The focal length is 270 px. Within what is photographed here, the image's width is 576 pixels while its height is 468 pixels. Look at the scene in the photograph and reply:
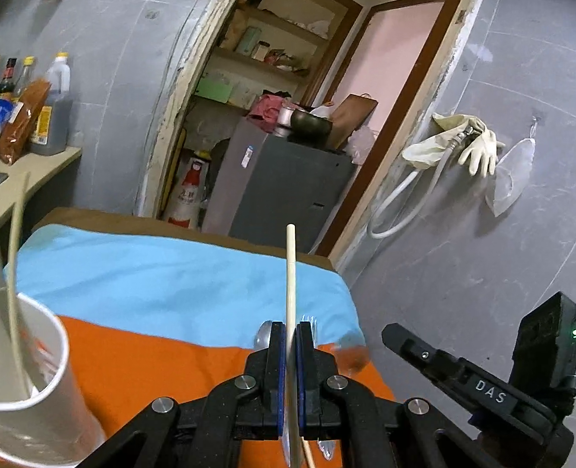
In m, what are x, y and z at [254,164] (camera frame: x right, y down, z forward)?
(-0.137, -0.293, 1.086)

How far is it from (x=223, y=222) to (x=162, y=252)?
1.02 meters

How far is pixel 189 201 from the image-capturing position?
161.4cm

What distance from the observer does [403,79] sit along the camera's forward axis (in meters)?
1.06

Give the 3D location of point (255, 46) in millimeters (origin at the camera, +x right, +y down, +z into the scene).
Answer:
(-226, -1364, 1559)

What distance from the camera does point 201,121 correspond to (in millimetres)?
1702

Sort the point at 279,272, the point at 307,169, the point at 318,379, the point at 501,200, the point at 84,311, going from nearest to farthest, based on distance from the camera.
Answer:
the point at 318,379
the point at 84,311
the point at 279,272
the point at 501,200
the point at 307,169

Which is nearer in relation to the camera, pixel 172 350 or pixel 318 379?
pixel 318 379

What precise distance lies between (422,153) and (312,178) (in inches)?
22.46

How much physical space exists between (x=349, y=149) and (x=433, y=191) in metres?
0.51

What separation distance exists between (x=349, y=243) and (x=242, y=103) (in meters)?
1.37

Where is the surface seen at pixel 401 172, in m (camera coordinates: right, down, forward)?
(0.397, -0.226, 0.860)

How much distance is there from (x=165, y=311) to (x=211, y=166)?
1574 millimetres

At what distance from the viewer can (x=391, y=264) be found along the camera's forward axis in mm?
932

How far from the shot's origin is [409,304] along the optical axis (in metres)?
0.81

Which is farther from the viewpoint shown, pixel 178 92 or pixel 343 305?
pixel 178 92

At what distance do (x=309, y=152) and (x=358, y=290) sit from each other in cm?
63.1

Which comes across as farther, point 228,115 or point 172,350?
point 228,115

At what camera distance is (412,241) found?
86.9 cm

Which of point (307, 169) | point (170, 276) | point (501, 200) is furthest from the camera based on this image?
point (307, 169)

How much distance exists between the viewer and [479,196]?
2.153 feet

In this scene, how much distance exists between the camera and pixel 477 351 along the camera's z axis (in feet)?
1.81

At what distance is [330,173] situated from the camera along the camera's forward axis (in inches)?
48.85
